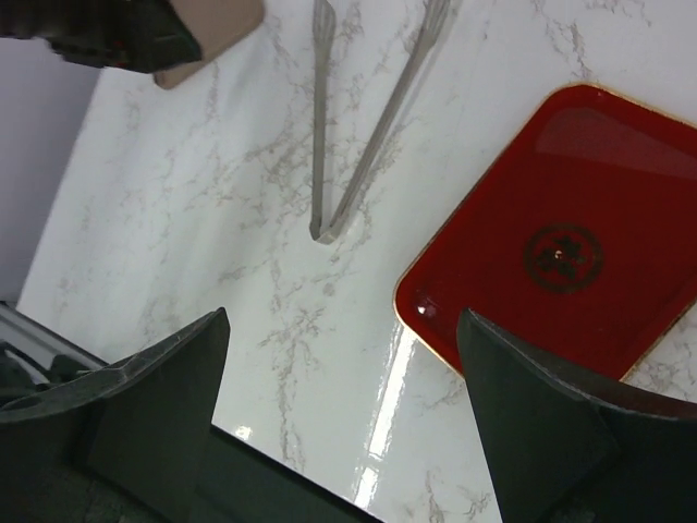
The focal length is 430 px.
**Question:** camera to pixel column 489, row 336 distance pls
**Answer:** About 0.118 meters.

**Question:** Order pixel column 186, row 411 and pixel column 455, row 150 by distance to the camera: which is closest?
**Answer:** Pixel column 186, row 411.

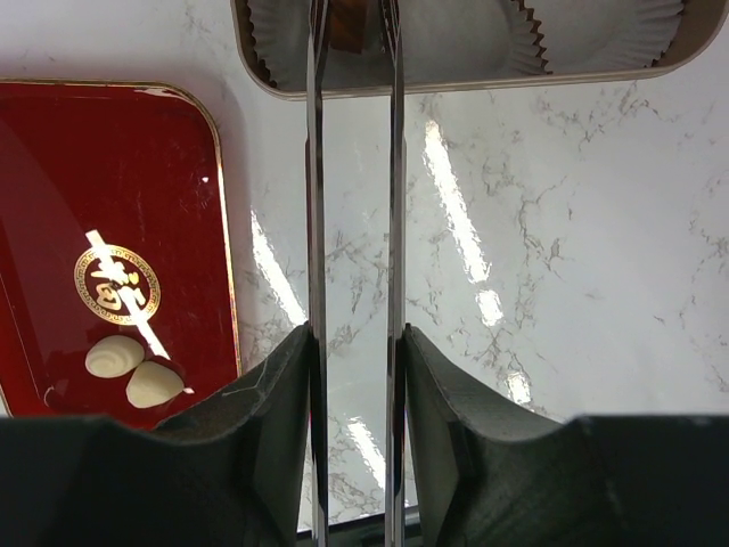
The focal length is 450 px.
**Question:** camera to pixel column 598, row 337 distance pls
**Answer:** About 0.279 meters.

**Question:** Order pixel column 601, row 106 and pixel column 459, row 358 by distance to the camera: which is closest?
**Answer:** Pixel column 601, row 106.

